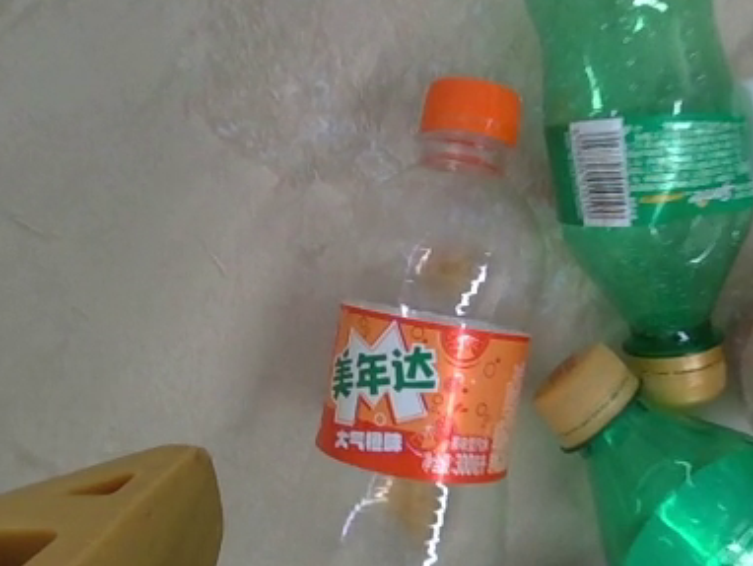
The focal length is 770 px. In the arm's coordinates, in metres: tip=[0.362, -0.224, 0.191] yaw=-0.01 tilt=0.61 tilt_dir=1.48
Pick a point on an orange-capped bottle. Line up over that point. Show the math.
Orange-capped bottle: at (428, 395)
Where the gripper would land: (471, 381)
Offset right in the picture ≈ -0.011 m
Offset up in the picture ≈ -0.003 m
Picture right, in the arm's axes = (cos(yaw), sin(yaw)) = (cos(-0.01), sin(-0.01)) = (1.000, -0.010)
Picture up, in the arm's axes = (-sin(yaw), cos(yaw)) = (0.010, 1.000)
Move = offset right · picture right + offset up · picture up = -0.011 · (1.000, -0.010) + (-0.003) · (0.010, 1.000) = (-0.011, -0.003) m
New position = tip + move = (0.362, -0.224) + (-0.011, -0.003) = (0.351, -0.227) m
Distance to move = √((-0.011)² + (-0.003)²) = 0.011 m
Already lined up (within 0.02 m)? 0.011 < 0.02, so yes
